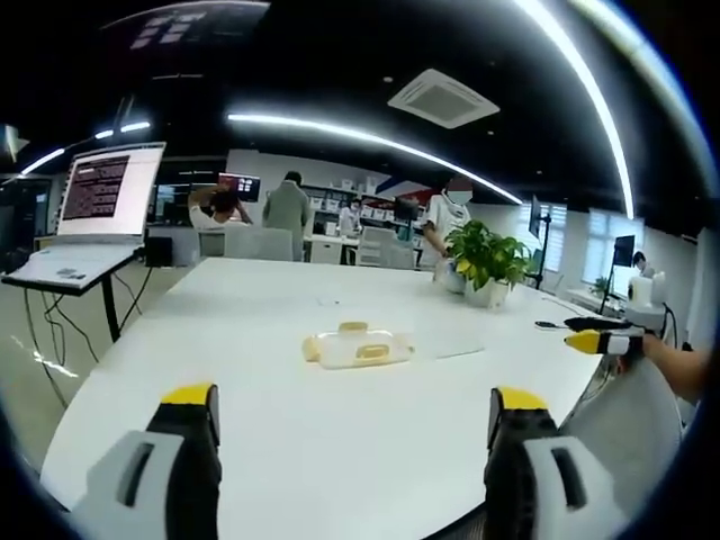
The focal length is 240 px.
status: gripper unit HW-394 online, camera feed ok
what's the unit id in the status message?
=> it's HW-394
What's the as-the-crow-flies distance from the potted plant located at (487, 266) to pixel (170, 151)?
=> 629.0 centimetres
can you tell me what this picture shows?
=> a fisheye view of a bright office with two yellow-tipped gripper fingers over a white table that has a clear container with yellowish clips and a leafy plant on it, with several people in the background.
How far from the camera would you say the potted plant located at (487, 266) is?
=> 77.9 centimetres
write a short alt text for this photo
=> gripper fingers facing a clear container on a white table in a busy office.
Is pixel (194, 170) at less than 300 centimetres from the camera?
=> no
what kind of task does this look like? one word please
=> manipulation
